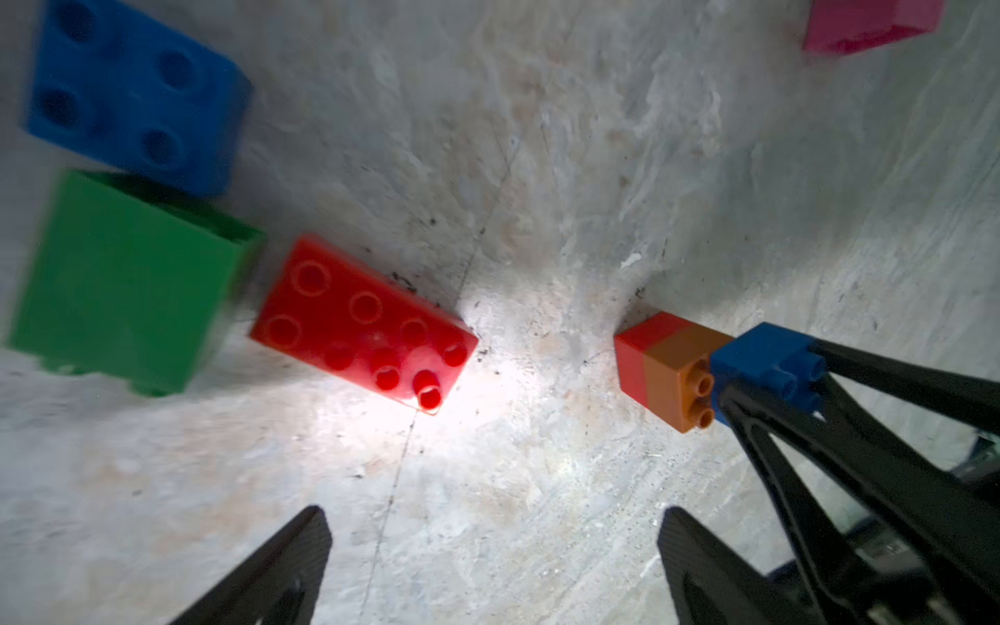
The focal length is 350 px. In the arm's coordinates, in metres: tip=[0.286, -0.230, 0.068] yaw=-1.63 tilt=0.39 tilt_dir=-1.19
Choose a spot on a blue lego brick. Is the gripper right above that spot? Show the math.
Blue lego brick: pixel (769, 357)
Where the gripper would land: (444, 403)
Error right in the image ≈ 0.118 m
Error up in the image ≈ 0.022 m
Image right, in the arm's axes = (cos(yaw), sin(yaw)) = (cos(-1.63), sin(-1.63)) = (-0.059, -0.998)
Image up, in the arm's axes = (-sin(yaw), cos(yaw)) = (0.998, -0.059)
Move = error right × image right + error up × image up = 0.118 × (-0.059, -0.998) + 0.022 × (0.998, -0.059) = (0.015, -0.119) m
Target = tip + move = (0.286, -0.230) + (0.015, -0.119) = (0.301, -0.349) m
Length of the move = √(0.015² + (-0.119)²) = 0.120 m
Lined up (within 0.02 m)? 0.120 ≥ 0.02, so no
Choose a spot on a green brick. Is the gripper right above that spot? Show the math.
Green brick: pixel (144, 259)
Where the gripper would land: (444, 403)
Error right in the image ≈ -0.073 m
Error up in the image ≈ 0.066 m
Image right, in the arm's axes = (cos(yaw), sin(yaw)) = (cos(-1.63), sin(-1.63)) = (-0.059, -0.998)
Image up, in the arm's axes = (-sin(yaw), cos(yaw)) = (0.998, -0.059)
Move = error right × image right + error up × image up = -0.073 × (-0.059, -0.998) + 0.066 × (0.998, -0.059) = (0.070, 0.069) m
Target = tip + move = (0.286, -0.230) + (0.070, 0.069) = (0.356, -0.161) m
Length of the move = √(0.070² + 0.069²) = 0.098 m
Lined up (within 0.02 m)? 0.098 ≥ 0.02, so no
